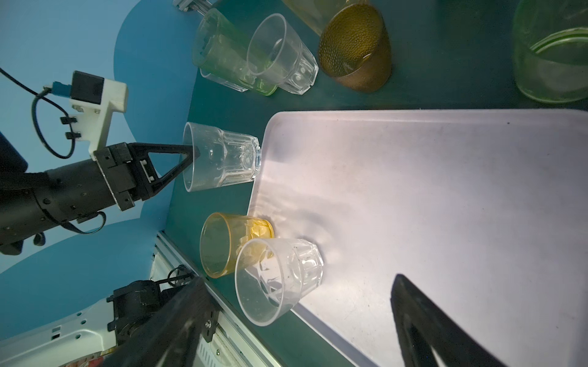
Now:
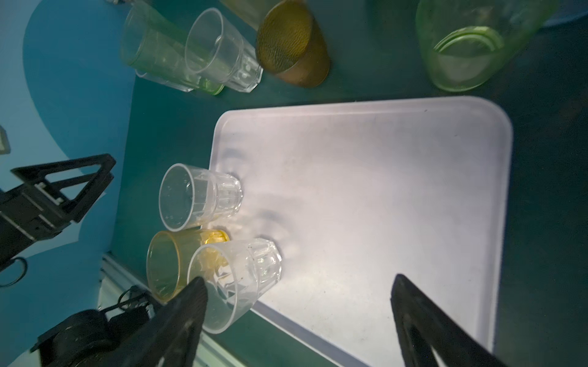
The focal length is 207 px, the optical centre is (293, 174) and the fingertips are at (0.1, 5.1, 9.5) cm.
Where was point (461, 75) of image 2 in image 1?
[563, 85]
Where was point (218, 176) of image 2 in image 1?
[266, 173]
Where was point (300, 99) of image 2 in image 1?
[355, 103]
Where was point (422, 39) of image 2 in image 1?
[519, 41]
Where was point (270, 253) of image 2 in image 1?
[313, 256]
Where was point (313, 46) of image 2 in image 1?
[379, 51]
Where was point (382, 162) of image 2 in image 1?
[448, 176]
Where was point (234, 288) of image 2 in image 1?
[278, 284]
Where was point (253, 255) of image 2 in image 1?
[297, 255]
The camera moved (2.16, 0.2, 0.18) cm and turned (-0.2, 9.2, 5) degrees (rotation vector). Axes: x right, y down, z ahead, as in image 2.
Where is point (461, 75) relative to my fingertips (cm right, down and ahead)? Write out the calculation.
In image 1: (563, 85)
Lens distortion: small, but non-square pixels can throw off triangulation
Depth by eye ~ 17.3 cm
Right of the camera ~ 14.1 cm
Down from the camera ~ -7.7 cm
From the fingertips = (right, down, depth) - fingertips = (14.1, -7.7, 17.3) - (0.1, 5.1, 9.5) = (14.0, -12.8, 7.8) cm
If I closed now, would that point be between the fingertips? no
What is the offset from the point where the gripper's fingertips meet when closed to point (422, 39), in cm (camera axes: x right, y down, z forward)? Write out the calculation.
In image 1: (519, 41)
Lens distortion: small, but non-square pixels can throw off triangulation
Depth by eye ~ 15.9 cm
Right of the camera ~ 10.0 cm
Down from the camera ~ -9.7 cm
From the fingertips = (right, down, depth) - fingertips = (10.0, -9.7, 15.9) - (0.1, 5.1, 9.5) = (9.9, -14.8, 6.4) cm
If I closed now, would that point be between the fingertips? no
